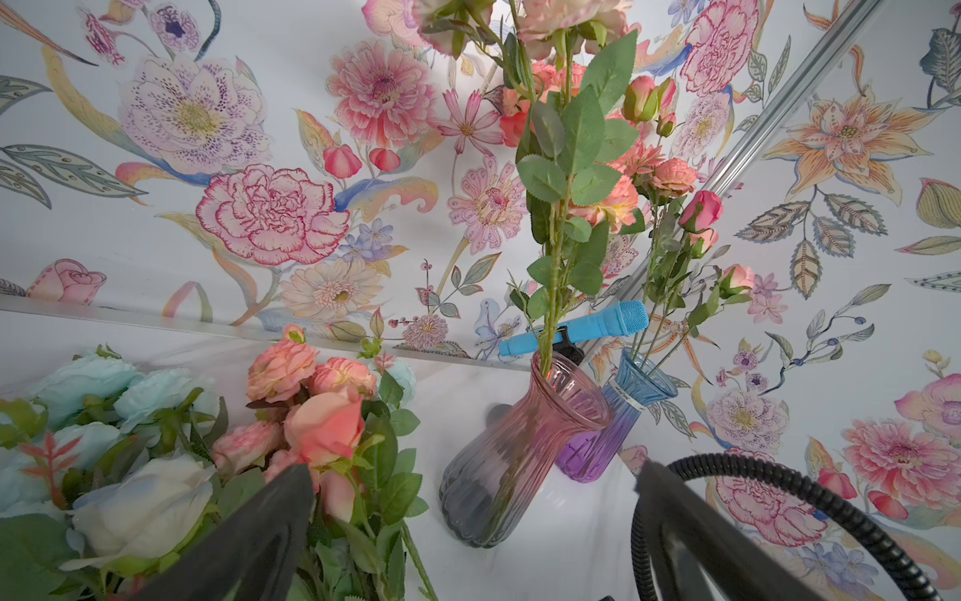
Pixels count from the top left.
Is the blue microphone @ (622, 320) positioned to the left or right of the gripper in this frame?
Right
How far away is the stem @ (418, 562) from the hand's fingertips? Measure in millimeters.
254 millimeters
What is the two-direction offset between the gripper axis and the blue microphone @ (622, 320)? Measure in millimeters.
205 millimeters right / 157 millimeters down
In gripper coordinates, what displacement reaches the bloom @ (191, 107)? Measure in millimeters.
279 millimeters left / 91 millimeters up / 310 millimeters forward
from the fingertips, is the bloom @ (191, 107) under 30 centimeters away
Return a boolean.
False
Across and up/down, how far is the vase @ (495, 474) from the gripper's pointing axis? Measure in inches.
0.8 inches right / 9.5 inches down
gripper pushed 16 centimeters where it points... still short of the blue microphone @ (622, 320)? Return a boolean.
True
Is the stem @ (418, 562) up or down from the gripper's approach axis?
Down
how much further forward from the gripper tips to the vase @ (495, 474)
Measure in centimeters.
18.2 centimeters
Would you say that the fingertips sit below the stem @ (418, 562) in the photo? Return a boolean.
False
